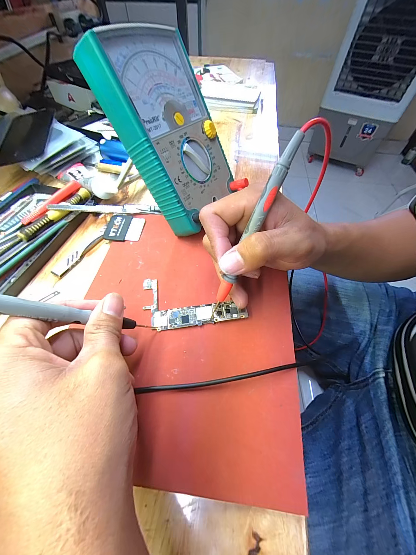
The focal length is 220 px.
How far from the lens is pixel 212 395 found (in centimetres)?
16.3

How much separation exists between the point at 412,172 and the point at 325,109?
0.93m

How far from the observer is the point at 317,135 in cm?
178.5

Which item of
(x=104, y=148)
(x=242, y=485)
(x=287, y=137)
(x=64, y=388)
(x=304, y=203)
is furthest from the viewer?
(x=287, y=137)

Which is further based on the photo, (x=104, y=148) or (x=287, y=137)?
(x=287, y=137)

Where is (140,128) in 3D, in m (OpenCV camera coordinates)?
(-0.056, -0.122, 0.180)

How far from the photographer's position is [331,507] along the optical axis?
0.25 metres

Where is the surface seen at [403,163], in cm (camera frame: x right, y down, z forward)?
(165.8, -96.3, 185.7)

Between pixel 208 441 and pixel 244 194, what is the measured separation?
173mm

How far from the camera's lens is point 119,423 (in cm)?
9.8

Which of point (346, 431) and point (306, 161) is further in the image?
point (306, 161)

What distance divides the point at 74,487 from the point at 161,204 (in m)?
0.21

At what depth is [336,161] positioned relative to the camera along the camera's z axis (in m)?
1.67

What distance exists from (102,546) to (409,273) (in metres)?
0.39

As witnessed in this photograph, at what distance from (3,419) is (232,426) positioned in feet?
0.42

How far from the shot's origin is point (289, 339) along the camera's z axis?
190 millimetres

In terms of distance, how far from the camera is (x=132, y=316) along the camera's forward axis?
0.653ft

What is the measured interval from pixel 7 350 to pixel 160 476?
0.382 ft

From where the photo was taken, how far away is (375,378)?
0.984 feet

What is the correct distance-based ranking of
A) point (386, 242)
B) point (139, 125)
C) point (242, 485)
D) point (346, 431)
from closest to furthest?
point (242, 485) → point (139, 125) → point (386, 242) → point (346, 431)

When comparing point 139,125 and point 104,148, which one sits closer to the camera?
point 139,125

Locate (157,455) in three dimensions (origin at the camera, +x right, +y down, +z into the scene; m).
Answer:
(-0.033, 0.116, 0.143)
